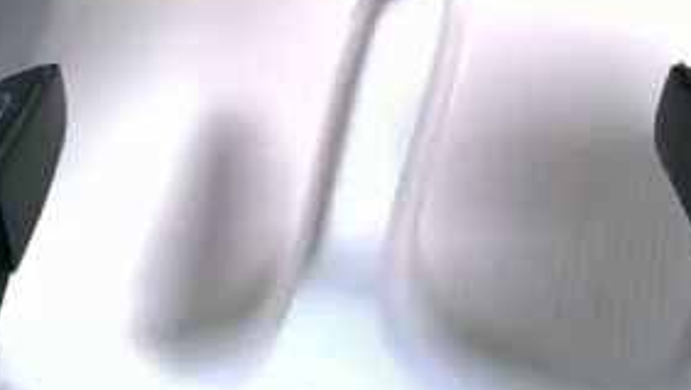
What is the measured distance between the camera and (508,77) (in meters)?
0.19

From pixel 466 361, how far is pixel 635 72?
8.3cm

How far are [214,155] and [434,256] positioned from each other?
2.09 inches

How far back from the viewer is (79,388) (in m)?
0.16

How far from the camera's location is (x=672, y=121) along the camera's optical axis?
12.2 cm

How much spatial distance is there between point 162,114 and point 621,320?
108 mm

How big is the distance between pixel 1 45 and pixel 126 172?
0.07 metres

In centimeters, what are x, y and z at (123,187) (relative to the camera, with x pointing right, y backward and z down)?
(-4.9, -17.2, -0.2)

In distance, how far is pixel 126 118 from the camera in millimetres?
181

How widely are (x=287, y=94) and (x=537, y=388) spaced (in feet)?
0.27

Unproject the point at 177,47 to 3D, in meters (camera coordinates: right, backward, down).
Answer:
(-0.041, -0.189, -0.036)

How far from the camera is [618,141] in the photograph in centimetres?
18.5

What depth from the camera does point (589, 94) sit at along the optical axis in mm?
188

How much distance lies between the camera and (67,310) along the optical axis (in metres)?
0.16

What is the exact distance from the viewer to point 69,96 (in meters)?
0.18

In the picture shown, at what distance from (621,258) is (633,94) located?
0.139ft

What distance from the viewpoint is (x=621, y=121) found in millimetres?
187

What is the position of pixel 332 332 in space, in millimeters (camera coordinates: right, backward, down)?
(-8, -403, 67)
